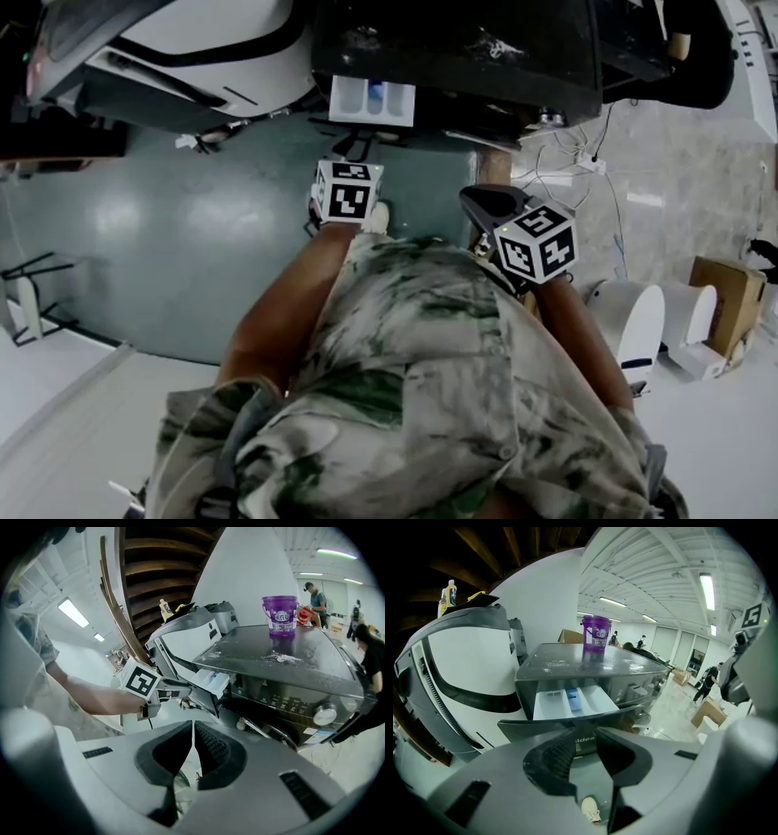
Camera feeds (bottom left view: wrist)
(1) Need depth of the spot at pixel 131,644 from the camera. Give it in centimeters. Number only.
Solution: 131.9
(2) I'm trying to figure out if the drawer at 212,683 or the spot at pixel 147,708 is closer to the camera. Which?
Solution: spot at pixel 147,708
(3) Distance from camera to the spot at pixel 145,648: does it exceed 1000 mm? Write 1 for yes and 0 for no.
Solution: 1
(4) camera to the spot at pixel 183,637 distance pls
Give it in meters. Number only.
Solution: 0.610
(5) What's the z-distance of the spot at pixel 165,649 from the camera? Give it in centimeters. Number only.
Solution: 74.0
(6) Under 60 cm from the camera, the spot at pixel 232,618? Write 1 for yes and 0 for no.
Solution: 0
